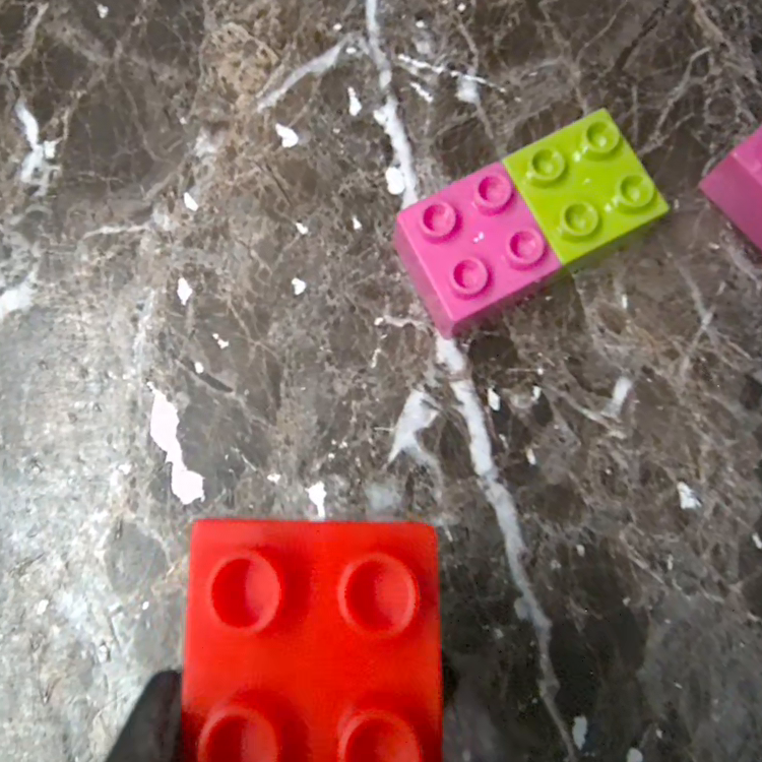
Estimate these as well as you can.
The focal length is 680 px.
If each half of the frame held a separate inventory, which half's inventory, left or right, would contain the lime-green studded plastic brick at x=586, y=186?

right

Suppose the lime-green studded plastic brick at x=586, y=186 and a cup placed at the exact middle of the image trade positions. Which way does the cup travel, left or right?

right

